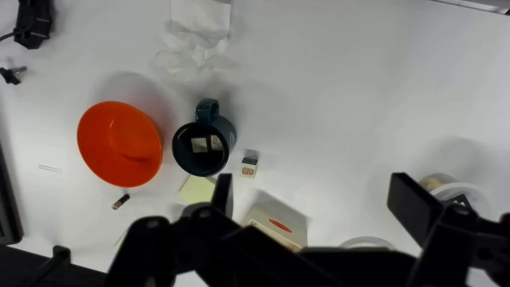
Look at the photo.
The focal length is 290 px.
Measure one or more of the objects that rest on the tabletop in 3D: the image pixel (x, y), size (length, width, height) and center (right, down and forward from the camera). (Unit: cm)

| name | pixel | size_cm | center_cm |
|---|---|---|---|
| orange bowl | [119, 142] | [17.6, 14.5, 6.0] | [-27.5, -0.1, 61.0] |

